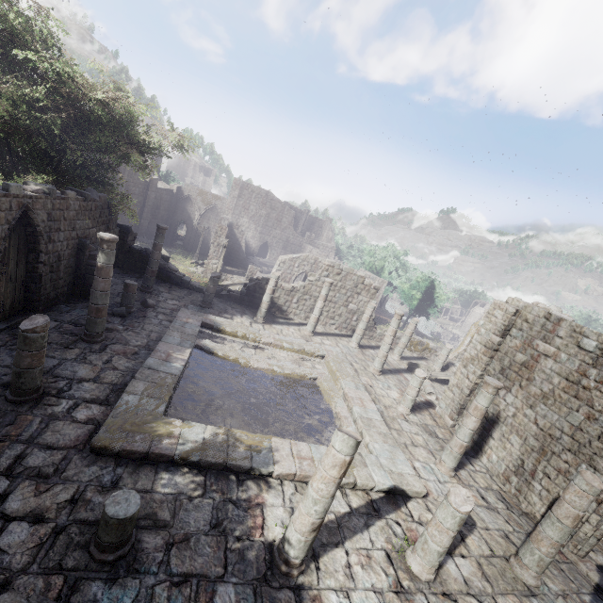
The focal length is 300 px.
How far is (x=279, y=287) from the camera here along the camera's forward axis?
21.5 metres

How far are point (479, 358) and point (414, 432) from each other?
4.76 meters

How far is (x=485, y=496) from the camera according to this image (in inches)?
431

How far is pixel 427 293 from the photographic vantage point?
130 ft

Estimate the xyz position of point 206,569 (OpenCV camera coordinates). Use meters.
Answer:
(-1.79, 5.06, 5.69)

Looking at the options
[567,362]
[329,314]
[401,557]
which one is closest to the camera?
[401,557]

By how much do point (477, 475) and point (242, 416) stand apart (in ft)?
31.6

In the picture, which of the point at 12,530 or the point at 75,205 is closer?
the point at 12,530

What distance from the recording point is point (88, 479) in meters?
6.55

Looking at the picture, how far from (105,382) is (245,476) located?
527cm

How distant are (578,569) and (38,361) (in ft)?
54.3

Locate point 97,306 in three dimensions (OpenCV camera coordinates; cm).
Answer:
(-721, 18, 1066)

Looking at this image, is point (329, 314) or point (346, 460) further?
point (329, 314)

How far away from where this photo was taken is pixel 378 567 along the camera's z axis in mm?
6945

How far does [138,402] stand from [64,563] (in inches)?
153

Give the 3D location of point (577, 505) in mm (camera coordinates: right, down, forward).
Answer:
(6834, 5058, 7477)

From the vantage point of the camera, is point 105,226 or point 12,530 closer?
point 12,530

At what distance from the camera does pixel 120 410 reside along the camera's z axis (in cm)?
816

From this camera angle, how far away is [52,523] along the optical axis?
18.3 ft

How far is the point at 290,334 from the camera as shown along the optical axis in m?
19.3

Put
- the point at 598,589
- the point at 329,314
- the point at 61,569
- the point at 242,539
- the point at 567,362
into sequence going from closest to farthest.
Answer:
1. the point at 61,569
2. the point at 242,539
3. the point at 598,589
4. the point at 567,362
5. the point at 329,314

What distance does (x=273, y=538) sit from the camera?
667 cm

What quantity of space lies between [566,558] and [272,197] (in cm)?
4934
